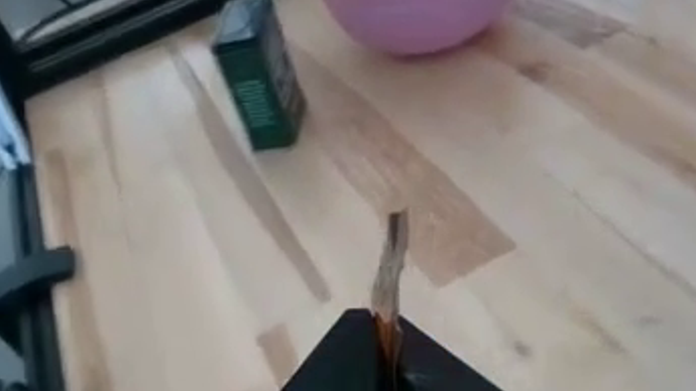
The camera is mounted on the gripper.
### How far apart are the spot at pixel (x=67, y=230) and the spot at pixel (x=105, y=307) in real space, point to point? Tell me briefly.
8.7 cm or so.

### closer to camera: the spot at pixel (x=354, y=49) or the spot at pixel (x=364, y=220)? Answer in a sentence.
The nearer one is the spot at pixel (x=364, y=220).

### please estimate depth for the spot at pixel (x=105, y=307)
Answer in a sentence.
The camera is 35.9 cm from the spot at pixel (x=105, y=307).

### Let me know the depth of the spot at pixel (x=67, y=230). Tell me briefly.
Roughly 42.0 cm from the viewpoint.

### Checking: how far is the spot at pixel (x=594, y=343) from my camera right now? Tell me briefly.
27.7 cm.

